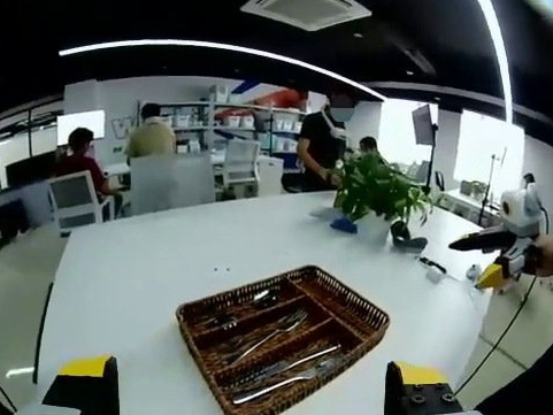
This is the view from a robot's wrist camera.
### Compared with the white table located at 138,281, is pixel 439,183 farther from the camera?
Yes

